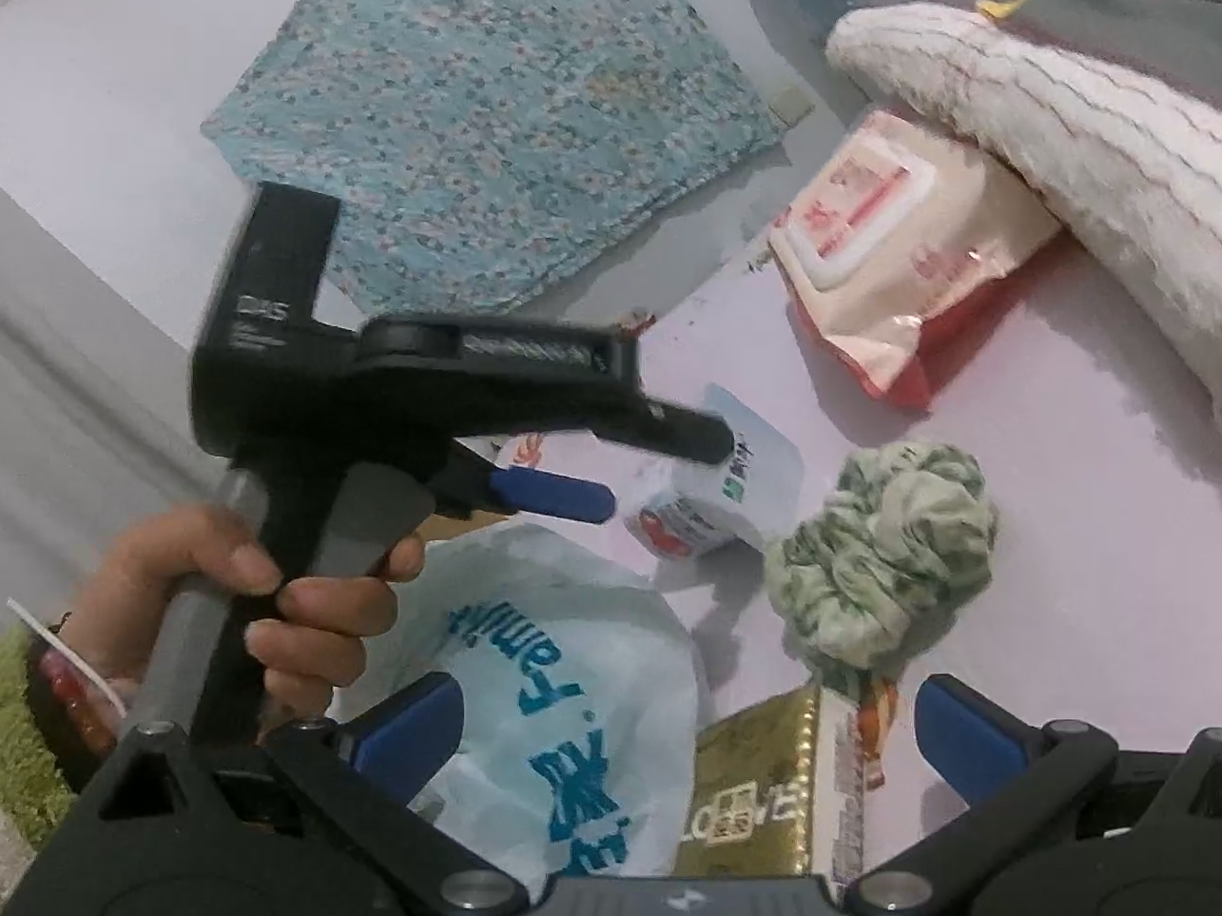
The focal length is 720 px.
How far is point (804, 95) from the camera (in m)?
1.563
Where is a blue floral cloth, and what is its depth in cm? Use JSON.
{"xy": [496, 97], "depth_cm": 161.1}
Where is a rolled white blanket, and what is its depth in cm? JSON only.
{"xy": [1181, 221], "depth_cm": 13.9}
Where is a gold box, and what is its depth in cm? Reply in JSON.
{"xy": [763, 801], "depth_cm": 19.4}
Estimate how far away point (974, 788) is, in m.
0.104
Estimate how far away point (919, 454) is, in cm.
21.6
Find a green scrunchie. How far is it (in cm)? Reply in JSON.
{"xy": [886, 554], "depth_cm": 20.7}
